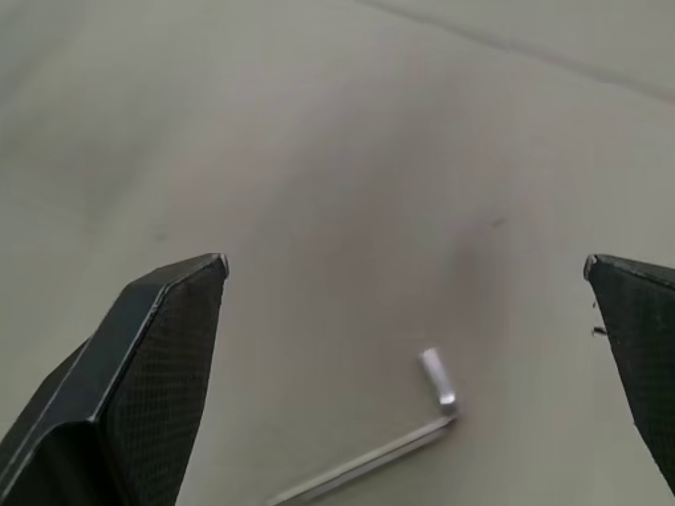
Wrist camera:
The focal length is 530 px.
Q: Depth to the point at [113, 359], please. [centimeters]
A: Roughly 6.3 centimeters from the viewpoint.
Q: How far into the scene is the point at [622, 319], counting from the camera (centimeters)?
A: Maybe 9.0 centimeters.
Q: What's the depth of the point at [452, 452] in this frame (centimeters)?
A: Roughly 16.3 centimeters.
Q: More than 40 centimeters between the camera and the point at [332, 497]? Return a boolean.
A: False
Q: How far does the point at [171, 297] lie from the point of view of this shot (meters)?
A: Estimated at 0.075 meters.
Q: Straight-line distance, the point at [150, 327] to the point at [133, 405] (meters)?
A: My estimate is 0.010 meters.
